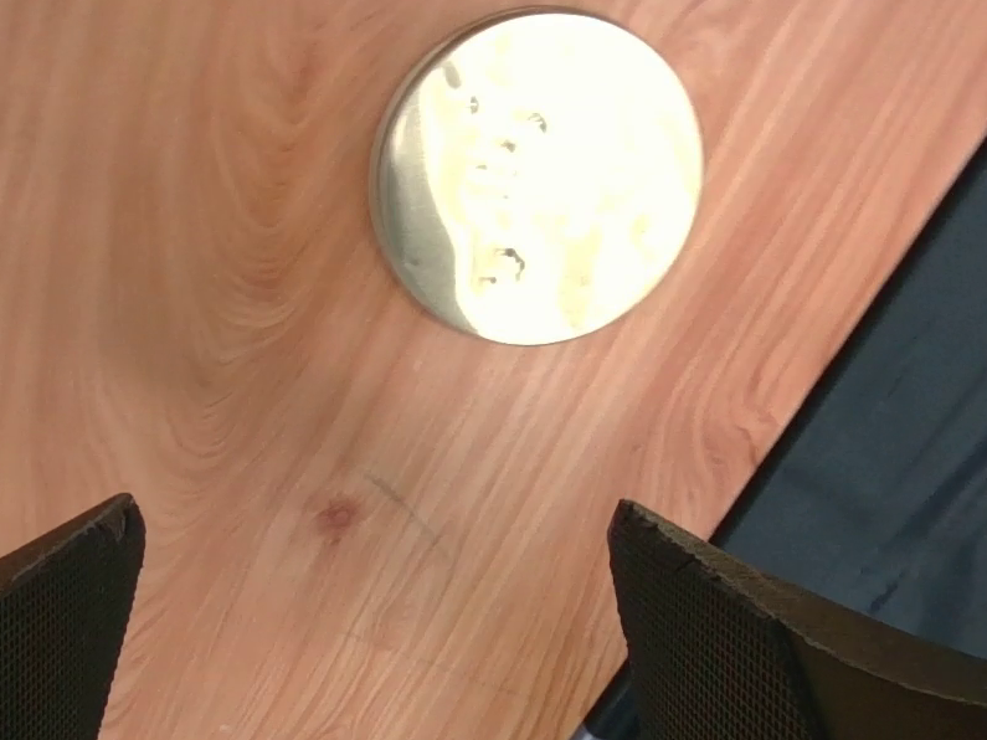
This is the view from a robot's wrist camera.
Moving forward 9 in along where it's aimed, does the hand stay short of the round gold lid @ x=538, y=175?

no

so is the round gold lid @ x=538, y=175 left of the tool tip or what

no

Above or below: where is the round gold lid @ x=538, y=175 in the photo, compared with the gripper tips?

above

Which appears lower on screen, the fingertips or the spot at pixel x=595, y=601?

the spot at pixel x=595, y=601

